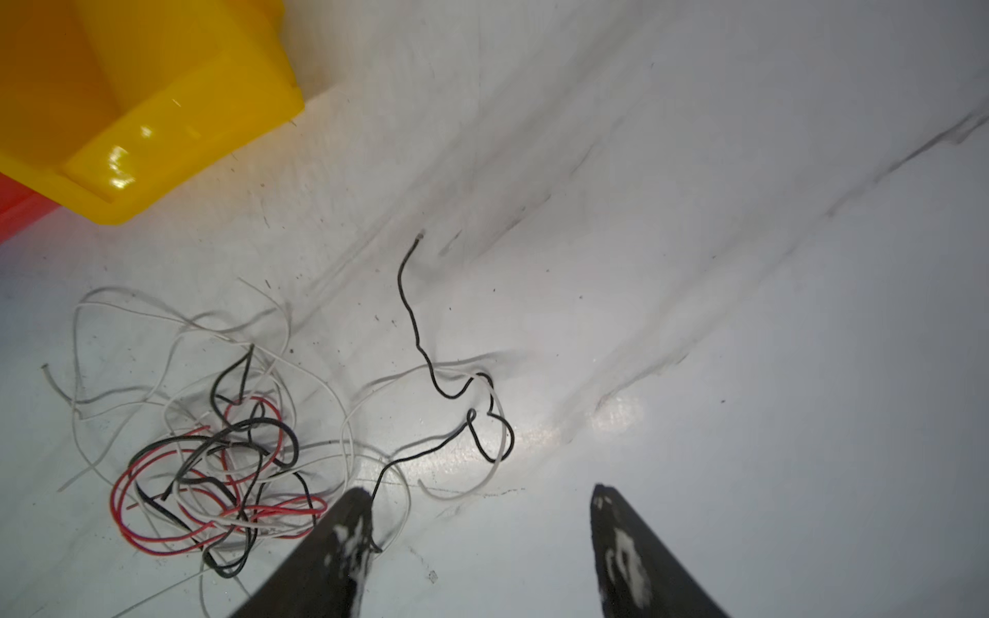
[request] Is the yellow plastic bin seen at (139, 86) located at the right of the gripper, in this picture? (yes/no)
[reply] no
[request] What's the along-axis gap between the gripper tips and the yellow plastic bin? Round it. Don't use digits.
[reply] sixteen centimetres
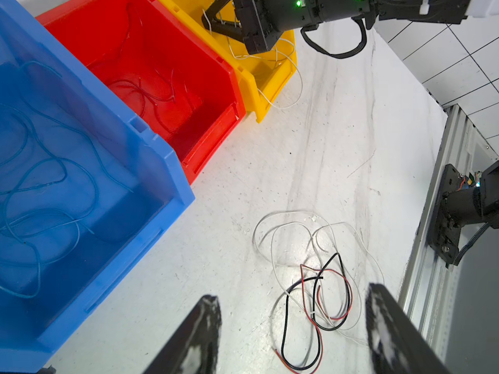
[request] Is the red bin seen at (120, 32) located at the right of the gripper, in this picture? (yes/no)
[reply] no
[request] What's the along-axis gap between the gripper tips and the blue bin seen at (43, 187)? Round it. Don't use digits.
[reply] fourteen centimetres
